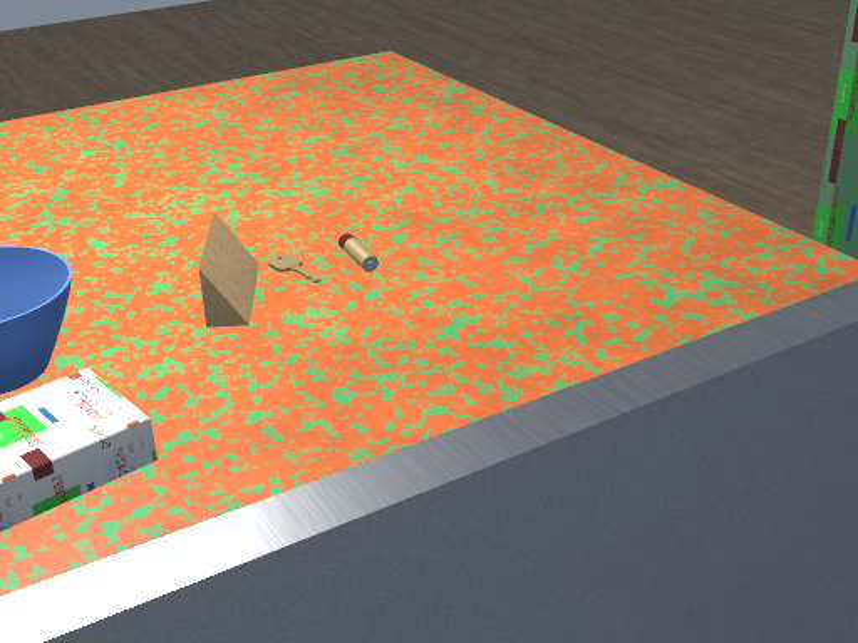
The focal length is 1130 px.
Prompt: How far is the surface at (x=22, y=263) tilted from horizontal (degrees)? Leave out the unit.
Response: 73

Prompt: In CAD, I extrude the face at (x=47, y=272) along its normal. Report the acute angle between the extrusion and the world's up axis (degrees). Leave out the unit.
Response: 72

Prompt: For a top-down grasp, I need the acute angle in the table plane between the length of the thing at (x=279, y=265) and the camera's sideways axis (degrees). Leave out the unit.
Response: 48

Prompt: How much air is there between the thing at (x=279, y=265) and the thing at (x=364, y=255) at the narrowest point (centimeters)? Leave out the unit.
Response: 3.4

